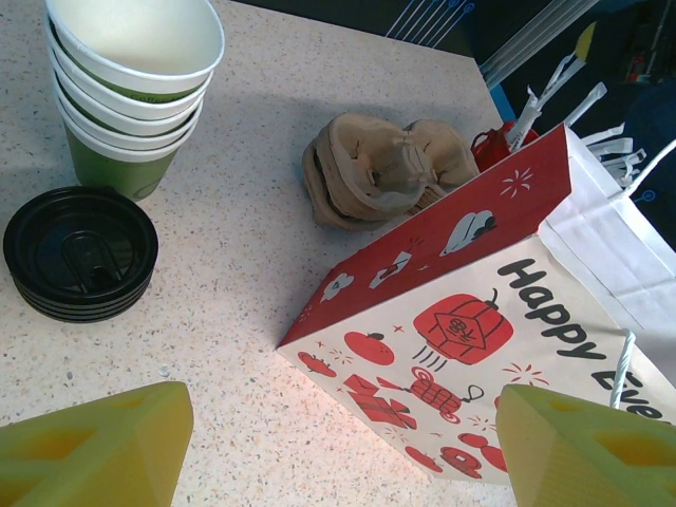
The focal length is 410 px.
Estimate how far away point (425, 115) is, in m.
0.632
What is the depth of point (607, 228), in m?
0.254
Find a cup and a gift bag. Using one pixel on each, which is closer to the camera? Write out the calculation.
Cup: pixel (151, 50), depth: about 25.1 cm
Gift bag: pixel (458, 306), depth: about 22.1 cm
Depths: 22.1 < 25.1
Closer to the camera: gift bag
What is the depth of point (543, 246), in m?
0.174
